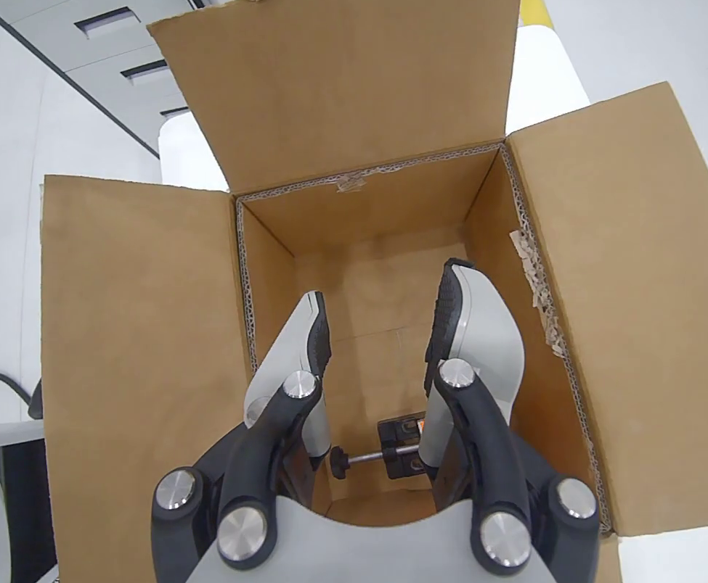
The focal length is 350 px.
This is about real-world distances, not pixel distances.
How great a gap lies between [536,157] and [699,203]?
112 millimetres

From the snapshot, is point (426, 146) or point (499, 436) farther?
point (426, 146)

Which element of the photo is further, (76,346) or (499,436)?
(76,346)

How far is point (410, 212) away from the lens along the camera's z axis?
37.8 cm

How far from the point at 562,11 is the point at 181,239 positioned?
5.044 feet

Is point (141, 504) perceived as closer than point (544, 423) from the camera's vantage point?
Yes

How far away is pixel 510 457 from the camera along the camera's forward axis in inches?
2.59

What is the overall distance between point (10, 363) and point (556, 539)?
154.1 centimetres

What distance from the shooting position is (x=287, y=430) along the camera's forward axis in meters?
0.077

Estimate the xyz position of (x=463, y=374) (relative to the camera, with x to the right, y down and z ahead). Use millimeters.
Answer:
(25, 21, 82)

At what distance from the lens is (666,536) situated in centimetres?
33.5

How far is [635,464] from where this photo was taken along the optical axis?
211mm

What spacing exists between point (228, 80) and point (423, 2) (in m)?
0.133

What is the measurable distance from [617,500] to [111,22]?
39.23 inches

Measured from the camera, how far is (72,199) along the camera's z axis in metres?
0.242

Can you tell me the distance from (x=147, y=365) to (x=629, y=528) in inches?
12.90

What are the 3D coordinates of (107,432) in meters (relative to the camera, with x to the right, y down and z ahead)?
(-0.150, 0.087, 0.219)

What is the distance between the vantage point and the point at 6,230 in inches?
47.01

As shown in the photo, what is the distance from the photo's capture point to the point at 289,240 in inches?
15.63

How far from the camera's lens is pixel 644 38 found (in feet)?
3.475

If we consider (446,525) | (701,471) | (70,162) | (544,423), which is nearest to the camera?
(446,525)

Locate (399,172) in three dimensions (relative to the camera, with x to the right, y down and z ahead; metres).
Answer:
(0.037, -0.096, 0.295)

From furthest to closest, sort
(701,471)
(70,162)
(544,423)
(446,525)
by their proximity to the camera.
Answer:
(70,162), (544,423), (701,471), (446,525)
